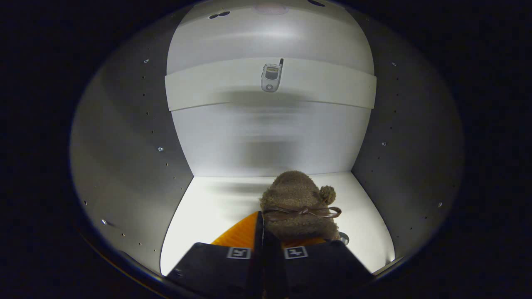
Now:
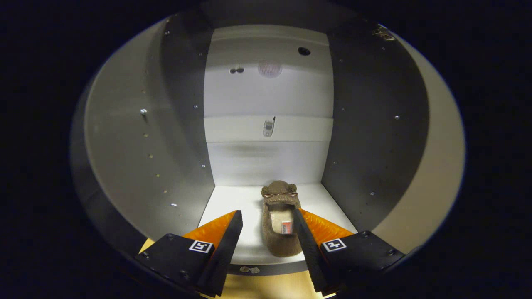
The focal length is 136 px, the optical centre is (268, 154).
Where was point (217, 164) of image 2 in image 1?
[191, 142]
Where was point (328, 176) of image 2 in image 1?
[365, 164]
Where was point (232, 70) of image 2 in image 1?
[212, 16]
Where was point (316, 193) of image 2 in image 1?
[347, 191]
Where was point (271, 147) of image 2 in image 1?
[276, 112]
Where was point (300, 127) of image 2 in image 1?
[327, 79]
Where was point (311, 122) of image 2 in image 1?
[344, 74]
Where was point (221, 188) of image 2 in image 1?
[202, 181]
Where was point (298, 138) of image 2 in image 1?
[324, 98]
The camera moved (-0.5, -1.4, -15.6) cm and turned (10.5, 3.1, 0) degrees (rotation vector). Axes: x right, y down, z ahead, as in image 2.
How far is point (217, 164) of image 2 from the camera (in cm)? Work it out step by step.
Same point in image 1: (191, 142)
Lens distortion: too large to triangulate
Depth ≈ 36.3 cm
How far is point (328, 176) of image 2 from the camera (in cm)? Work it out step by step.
Same point in image 1: (365, 164)
Lens distortion: too large to triangulate
Depth ≈ 36.7 cm
